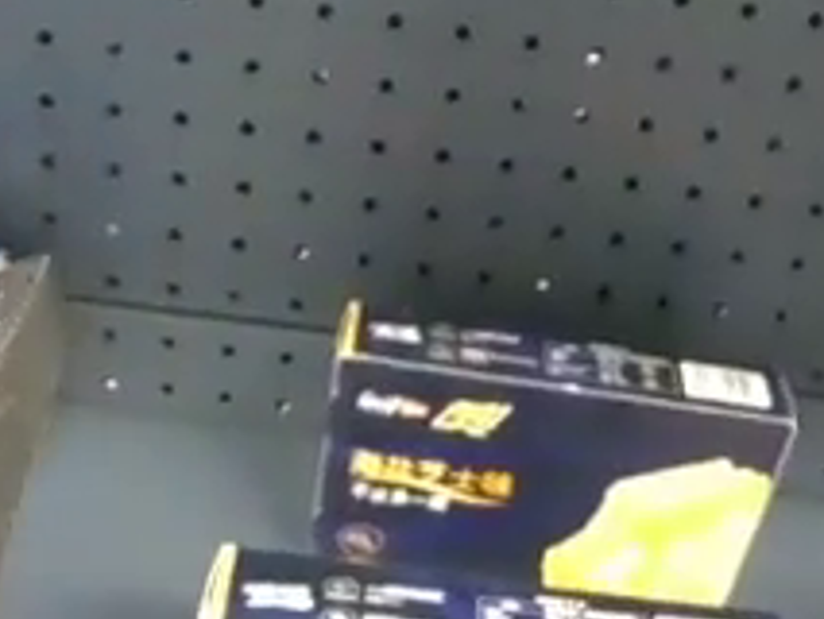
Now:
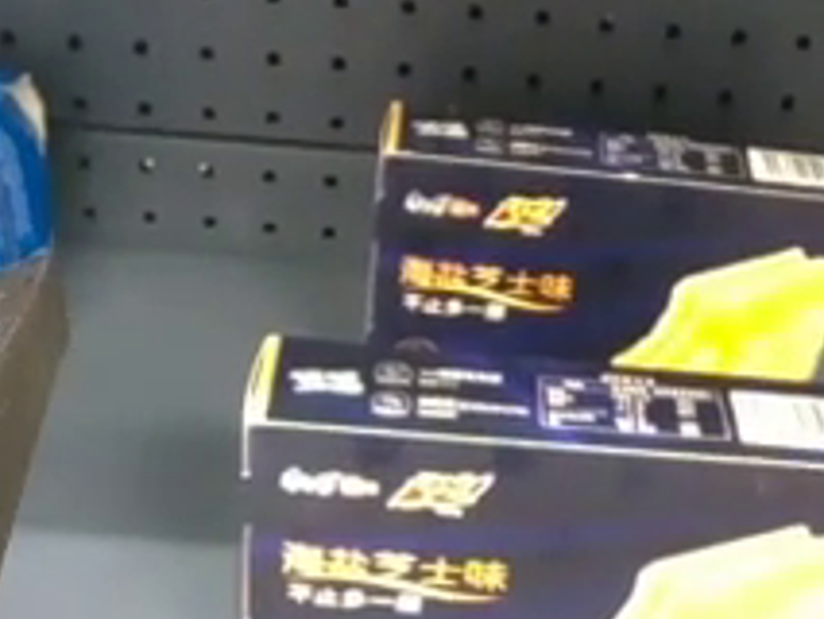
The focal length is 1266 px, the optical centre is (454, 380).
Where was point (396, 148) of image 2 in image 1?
[352, 350]
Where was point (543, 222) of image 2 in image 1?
[488, 425]
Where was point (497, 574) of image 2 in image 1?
out of view
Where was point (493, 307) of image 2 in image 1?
[436, 499]
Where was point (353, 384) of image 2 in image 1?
[304, 600]
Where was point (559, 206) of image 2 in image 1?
[503, 412]
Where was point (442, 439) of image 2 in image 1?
out of view
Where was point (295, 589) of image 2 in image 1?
out of view
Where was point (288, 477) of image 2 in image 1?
out of view
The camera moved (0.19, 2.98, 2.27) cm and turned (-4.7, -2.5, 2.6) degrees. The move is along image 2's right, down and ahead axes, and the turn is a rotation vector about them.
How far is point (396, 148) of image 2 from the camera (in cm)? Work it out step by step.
Same point in image 1: (352, 350)
Lens distortion: small
Corrected for the turn = (352, 350) rotated by (4.7, 2.5, -2.6) degrees = (403, 249)
Disparity in y = 249 - 148 = 101 px
Pixels from centre = 249 - 380 = -131 px
Depth = (focal length * move down - pixels from centre * move ahead) / disparity = (1266 * 2.98 - (-131) * 2.27) / 101 = (3772.68 - (-297.37)) / 101 = 4070.05 / 101 = 40.3 cm
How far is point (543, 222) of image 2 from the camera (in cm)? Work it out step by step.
Same point in image 1: (488, 425)
Lens distortion: small
Corrected for the turn = (488, 425) rotated by (4.7, 2.5, -2.6) degrees = (543, 318)
Disparity in y = 318 - 222 = 96 px
Pixels from centre = 318 - 380 = -62 px
Depth = (focal length * move down - pixels from centre * move ahead) / disparity = (1266 * 2.98 - (-62) * 2.27) / 96 = (3772.68 - (-140.74)) / 96 = 3913.42 / 96 = 40.8 cm
